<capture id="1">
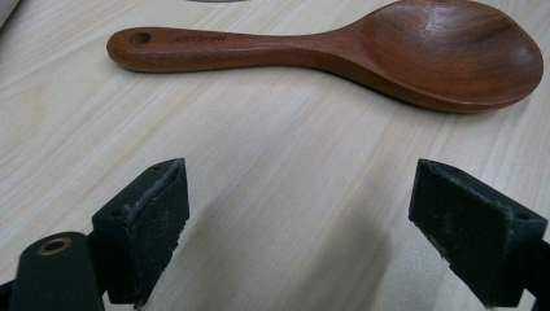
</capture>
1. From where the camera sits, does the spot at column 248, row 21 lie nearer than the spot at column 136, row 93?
no
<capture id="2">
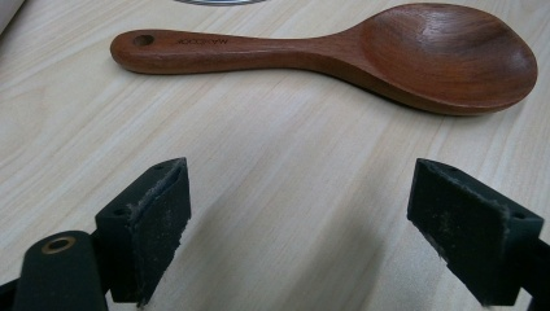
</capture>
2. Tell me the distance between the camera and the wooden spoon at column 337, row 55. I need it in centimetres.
13.9
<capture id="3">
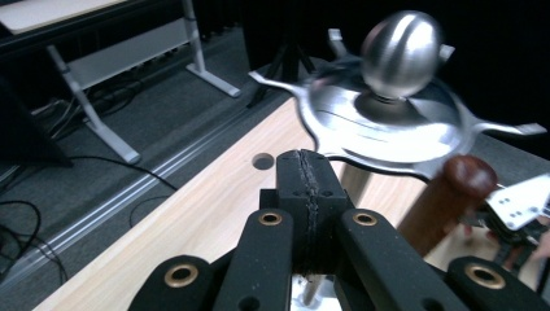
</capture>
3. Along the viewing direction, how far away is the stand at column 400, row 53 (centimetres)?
11.6
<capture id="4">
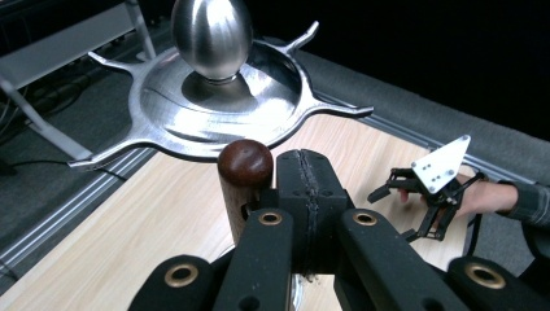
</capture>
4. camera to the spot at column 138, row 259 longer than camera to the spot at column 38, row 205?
no
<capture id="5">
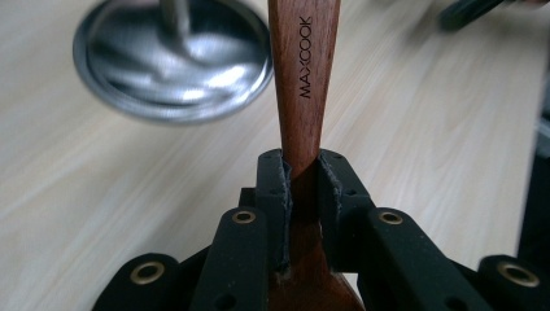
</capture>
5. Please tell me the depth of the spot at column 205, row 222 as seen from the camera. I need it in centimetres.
16.3
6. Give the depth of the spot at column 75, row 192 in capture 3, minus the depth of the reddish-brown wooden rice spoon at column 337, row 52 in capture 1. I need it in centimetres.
121.3
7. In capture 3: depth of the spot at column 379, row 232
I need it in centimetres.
6.7
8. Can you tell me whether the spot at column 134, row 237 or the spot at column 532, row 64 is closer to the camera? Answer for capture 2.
spot at column 134, row 237
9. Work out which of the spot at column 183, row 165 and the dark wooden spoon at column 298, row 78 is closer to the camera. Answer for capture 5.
dark wooden spoon at column 298, row 78
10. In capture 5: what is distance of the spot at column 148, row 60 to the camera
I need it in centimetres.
19.9
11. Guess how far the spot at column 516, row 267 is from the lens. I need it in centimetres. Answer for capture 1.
6.2
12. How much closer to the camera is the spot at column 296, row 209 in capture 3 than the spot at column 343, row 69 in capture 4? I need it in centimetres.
173.0
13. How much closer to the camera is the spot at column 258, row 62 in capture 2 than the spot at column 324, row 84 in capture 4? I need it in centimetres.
157.7
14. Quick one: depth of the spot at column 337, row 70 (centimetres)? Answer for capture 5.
23.5
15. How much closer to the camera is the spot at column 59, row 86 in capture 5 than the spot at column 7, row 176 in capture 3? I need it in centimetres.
119.5
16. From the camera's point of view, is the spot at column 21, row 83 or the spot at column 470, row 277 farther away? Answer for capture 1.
spot at column 21, row 83
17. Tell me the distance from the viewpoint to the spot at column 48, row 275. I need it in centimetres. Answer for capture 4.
44.5
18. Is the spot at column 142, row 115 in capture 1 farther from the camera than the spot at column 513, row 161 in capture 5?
no
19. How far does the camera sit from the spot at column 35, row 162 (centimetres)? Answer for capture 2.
12.0
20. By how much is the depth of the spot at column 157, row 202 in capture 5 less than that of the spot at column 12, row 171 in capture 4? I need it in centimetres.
101.4
